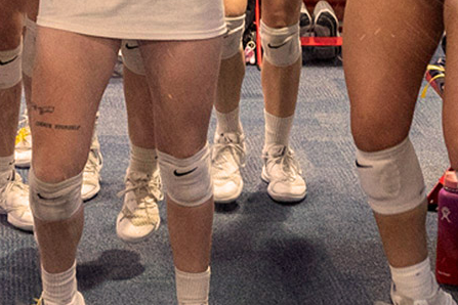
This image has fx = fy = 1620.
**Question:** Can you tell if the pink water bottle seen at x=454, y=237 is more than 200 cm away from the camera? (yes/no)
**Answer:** Yes

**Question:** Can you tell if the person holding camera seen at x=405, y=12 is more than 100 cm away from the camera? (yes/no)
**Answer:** Yes

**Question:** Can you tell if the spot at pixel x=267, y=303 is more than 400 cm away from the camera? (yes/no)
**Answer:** No

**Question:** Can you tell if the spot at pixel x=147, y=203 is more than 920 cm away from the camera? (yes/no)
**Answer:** No

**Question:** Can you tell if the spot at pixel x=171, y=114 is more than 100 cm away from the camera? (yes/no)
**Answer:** Yes

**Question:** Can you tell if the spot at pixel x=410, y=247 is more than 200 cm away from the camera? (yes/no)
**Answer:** Yes

